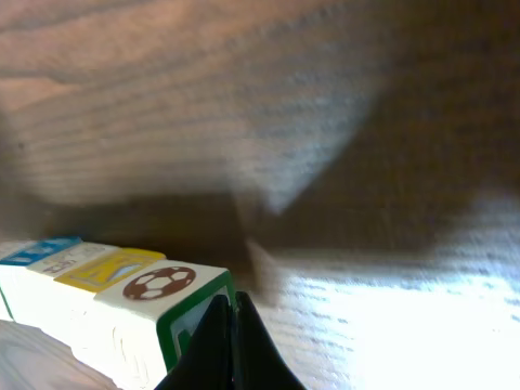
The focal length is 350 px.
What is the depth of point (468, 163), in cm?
6.9
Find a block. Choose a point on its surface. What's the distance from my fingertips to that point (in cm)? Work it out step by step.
Where the fingertips would meet: pixel (222, 322), depth ≈ 9.5 cm
Block: pixel (138, 323), depth ≈ 8.8 cm
Forward = object depth - fingertip depth = 8.8 - 9.5 = -0.7 cm
Right of the fingertips ≈ -2.1 cm
Down from the fingertips ≈ -0.2 cm
Straight-line distance = √(forward² + right² + down²) = √((-0.7)² + (-2.1)² + (-0.2)²) = 2.2 cm
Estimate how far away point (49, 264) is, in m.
0.132
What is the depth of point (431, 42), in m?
0.065
